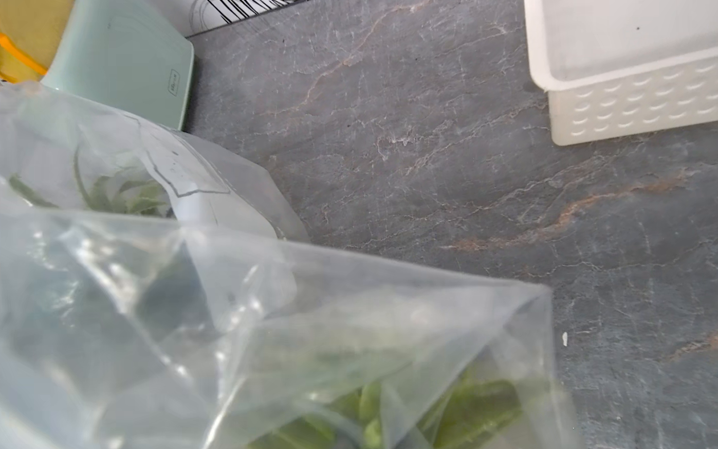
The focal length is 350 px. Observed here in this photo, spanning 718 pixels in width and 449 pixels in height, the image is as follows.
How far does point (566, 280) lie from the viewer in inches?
9.82

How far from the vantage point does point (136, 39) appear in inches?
19.47

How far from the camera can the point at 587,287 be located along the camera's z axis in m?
0.242

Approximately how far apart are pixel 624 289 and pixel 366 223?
8.47 inches

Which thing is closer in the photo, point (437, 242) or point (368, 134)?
point (437, 242)

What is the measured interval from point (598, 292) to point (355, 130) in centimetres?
27.4

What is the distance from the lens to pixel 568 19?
31.0cm

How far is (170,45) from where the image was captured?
0.544 meters

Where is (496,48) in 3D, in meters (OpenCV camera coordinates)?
(0.136, -0.161, 0.342)

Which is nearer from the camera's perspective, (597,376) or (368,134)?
(597,376)

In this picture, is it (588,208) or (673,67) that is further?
(588,208)

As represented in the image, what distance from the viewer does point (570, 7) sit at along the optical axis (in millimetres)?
313

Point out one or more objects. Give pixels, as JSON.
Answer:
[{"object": "green crown", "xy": [473, 415]}]

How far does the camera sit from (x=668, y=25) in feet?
0.882

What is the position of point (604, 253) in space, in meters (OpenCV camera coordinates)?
(0.179, 0.020, 0.244)

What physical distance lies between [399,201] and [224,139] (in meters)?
0.298

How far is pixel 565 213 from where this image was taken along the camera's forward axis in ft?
0.868

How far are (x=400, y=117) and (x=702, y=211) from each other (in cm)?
25.6
